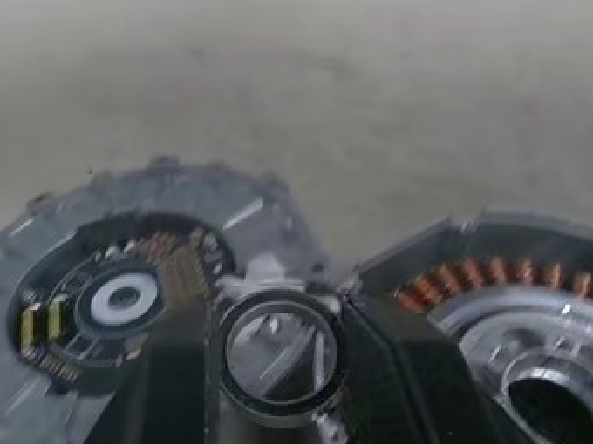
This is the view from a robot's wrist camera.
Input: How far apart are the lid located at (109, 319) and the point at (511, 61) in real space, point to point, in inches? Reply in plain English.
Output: The lid located at (109, 319) and the point at (511, 61) are 7.5 inches apart.
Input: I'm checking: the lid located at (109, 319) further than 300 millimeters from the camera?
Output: Nope.
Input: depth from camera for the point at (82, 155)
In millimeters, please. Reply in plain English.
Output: From the viewpoint of this photo, the point at (82, 155) is 199 millimeters away.
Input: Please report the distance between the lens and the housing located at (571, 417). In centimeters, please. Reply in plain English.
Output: In camera coordinates, the housing located at (571, 417) has a depth of 13.4 centimeters.
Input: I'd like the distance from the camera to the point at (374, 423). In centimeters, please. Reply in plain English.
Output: In this image, the depth of the point at (374, 423) is roughly 8.0 centimeters.
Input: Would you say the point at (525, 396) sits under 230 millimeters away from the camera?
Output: Yep.
